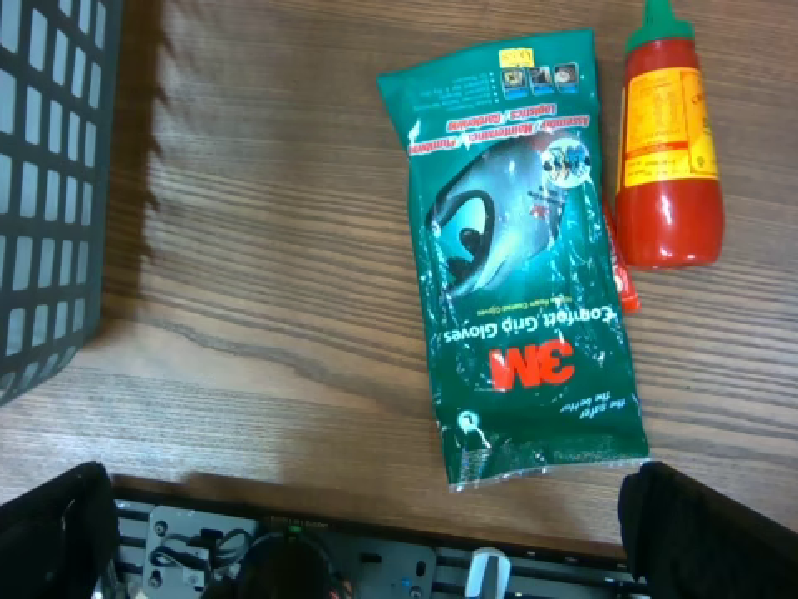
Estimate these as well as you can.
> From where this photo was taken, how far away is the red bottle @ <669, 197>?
32.3 centimetres
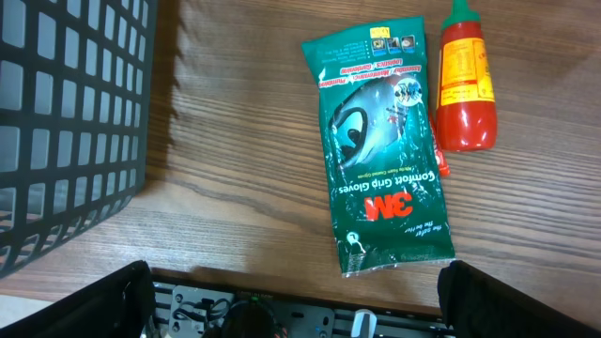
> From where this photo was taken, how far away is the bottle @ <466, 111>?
32.4 centimetres
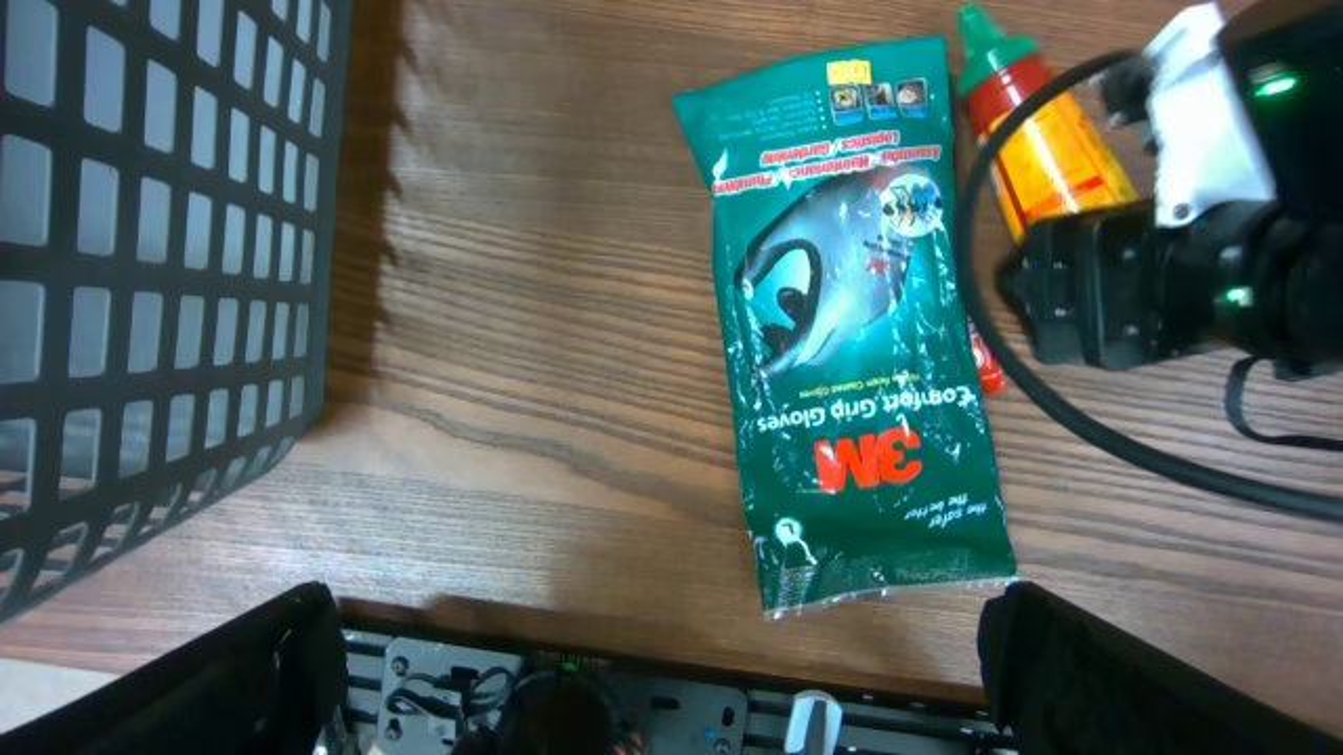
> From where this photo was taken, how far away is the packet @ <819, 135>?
34.0 centimetres
